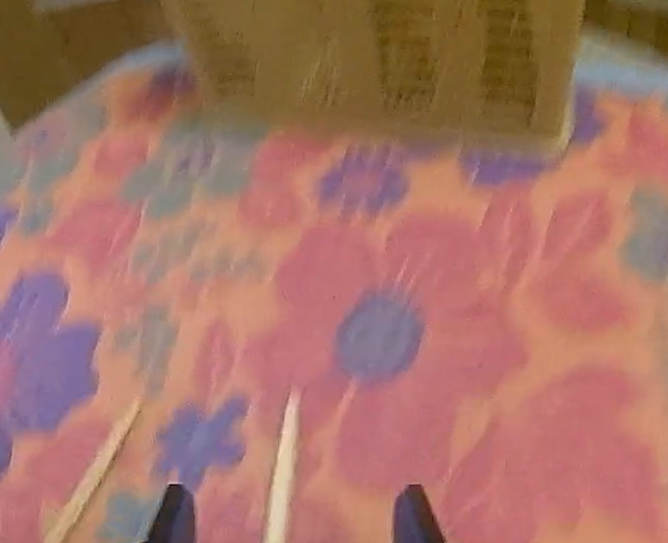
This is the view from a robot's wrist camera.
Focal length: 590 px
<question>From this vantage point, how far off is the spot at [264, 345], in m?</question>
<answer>0.213 m</answer>
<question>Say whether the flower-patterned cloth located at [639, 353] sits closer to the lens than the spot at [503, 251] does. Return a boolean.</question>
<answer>True</answer>
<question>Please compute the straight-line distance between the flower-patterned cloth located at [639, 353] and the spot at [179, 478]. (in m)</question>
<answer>0.167 m</answer>
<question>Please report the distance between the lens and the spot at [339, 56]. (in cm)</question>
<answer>24.7 cm</answer>
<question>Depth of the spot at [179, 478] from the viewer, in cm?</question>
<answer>18.4 cm</answer>
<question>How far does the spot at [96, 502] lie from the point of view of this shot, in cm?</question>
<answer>18.2 cm</answer>
